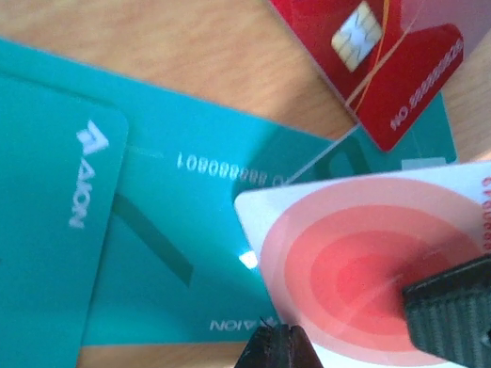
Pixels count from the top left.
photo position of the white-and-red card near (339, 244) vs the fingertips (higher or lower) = higher
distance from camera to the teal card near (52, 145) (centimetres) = 5.9
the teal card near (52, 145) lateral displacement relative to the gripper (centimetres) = left: 3.7
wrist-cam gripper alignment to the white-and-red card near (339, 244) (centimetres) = right: 1.3, up: 3.3
